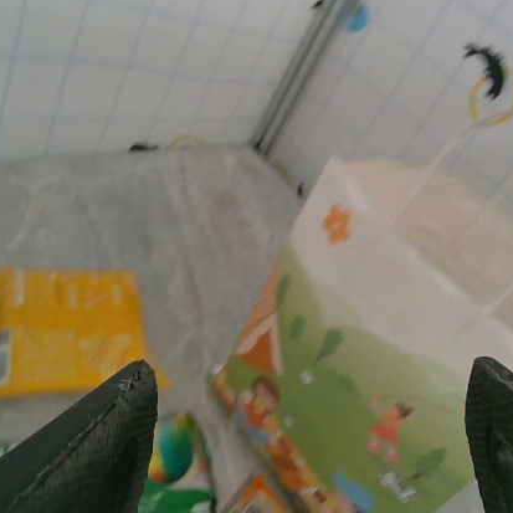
**Question:** distance gripper fingertips→the green packet? [millimeters] Reply in plain English.
**Answer:** That's about 309 millimetres.

